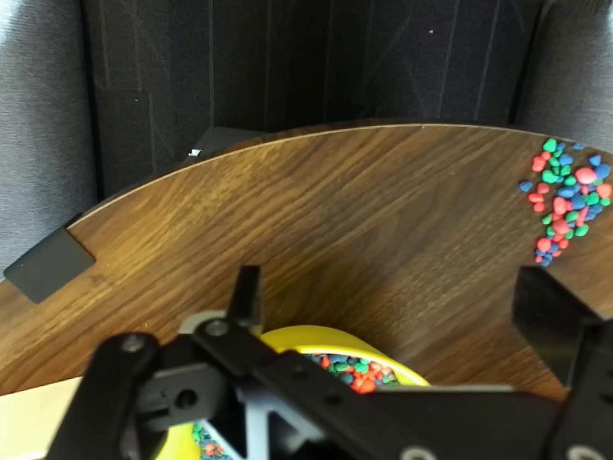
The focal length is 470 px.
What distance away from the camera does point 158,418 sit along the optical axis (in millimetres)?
110

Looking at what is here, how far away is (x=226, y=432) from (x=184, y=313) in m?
0.196

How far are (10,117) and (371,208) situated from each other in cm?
86.1

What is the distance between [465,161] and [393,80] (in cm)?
85.4

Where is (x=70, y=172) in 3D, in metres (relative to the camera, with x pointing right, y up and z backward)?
(-0.491, 0.120, -0.968)

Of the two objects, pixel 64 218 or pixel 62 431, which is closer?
pixel 62 431

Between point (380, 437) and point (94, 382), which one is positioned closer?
point (380, 437)

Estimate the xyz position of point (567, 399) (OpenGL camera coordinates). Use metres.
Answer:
(0.047, -0.030, -0.084)

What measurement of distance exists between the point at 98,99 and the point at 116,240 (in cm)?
91.5

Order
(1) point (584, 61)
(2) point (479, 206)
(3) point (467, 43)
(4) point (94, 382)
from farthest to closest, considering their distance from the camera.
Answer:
(3) point (467, 43), (1) point (584, 61), (2) point (479, 206), (4) point (94, 382)

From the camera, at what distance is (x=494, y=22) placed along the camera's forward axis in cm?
102.9

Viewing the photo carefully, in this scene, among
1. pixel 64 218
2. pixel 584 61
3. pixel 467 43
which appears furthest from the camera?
pixel 467 43

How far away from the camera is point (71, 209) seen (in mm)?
981

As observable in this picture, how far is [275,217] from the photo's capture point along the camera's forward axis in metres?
0.276

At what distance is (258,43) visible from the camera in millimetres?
1022

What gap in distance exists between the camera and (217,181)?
10.45 inches

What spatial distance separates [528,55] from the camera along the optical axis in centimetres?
104.2

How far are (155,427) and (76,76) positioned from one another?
3.377 ft

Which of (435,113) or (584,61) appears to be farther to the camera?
(435,113)

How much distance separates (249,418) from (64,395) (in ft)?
0.827

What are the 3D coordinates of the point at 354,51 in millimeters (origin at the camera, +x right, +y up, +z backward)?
(104, 393, -1035)

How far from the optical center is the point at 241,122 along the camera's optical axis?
3.539ft

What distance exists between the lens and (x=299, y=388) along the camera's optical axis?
8.6cm
